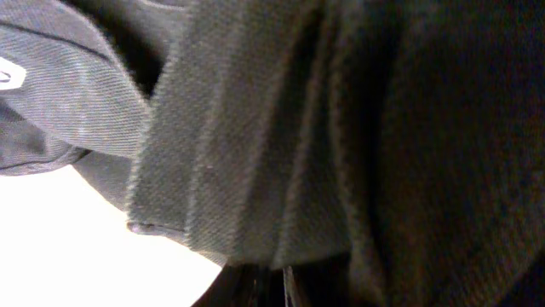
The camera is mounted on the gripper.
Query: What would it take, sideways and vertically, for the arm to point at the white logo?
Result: The lateral and vertical move bringing the gripper in line with the white logo is 8.7 centimeters to the left and 5.5 centimeters up.
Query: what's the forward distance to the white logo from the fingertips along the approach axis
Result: Along where the gripper points, the separation between its tips and the white logo is 2.3 centimeters.
